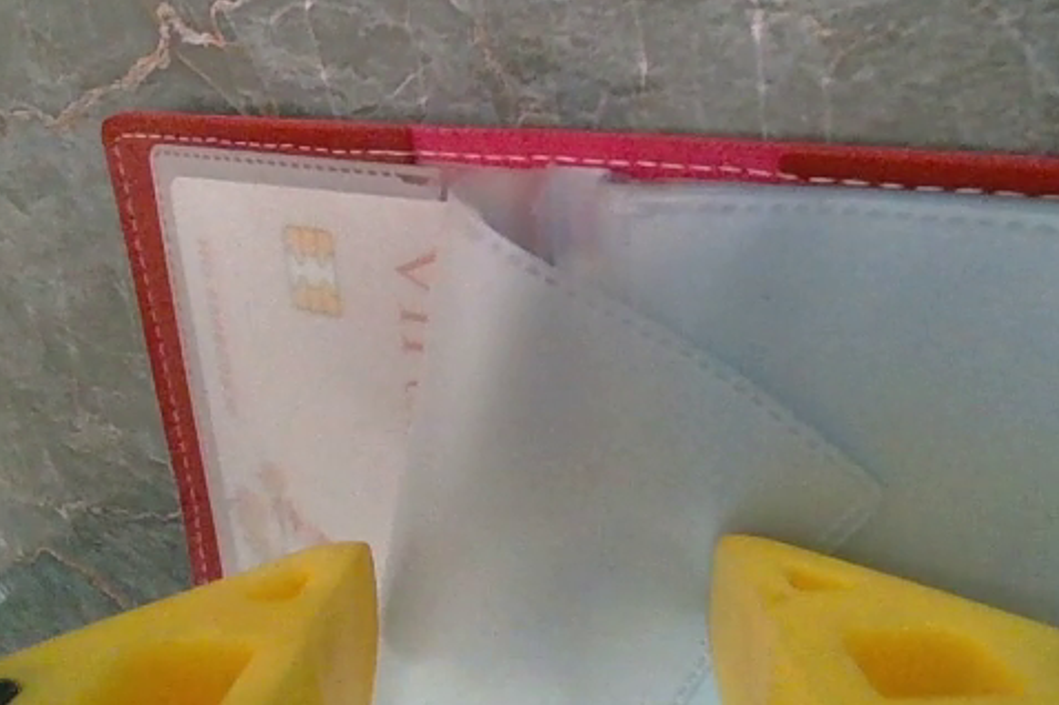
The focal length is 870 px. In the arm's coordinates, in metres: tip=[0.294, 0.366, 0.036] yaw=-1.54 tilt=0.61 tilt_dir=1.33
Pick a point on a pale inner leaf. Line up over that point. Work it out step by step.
Pale inner leaf: at (597, 548)
Where the gripper would land: (563, 553)
Offset right in the picture ≈ 0.003 m
Offset up in the picture ≈ 0.001 m
Picture right, in the arm's axes = (cos(yaw), sin(yaw)) = (cos(-1.54), sin(-1.54)) = (0.031, -1.000)
Picture up, in the arm's axes = (-sin(yaw), cos(yaw)) = (1.000, 0.031)
Move = offset right · picture right + offset up · picture up = 0.003 · (0.031, -1.000) + 0.001 · (1.000, 0.031) = (0.001, -0.003) m
New position = tip + move = (0.294, 0.366) + (0.001, -0.003) = (0.295, 0.363) m
Distance to move = √(0.001² + (-0.003)²) = 0.003 m
Lined up before moving (within 0.02 m)? 0.003 < 0.02, so yes
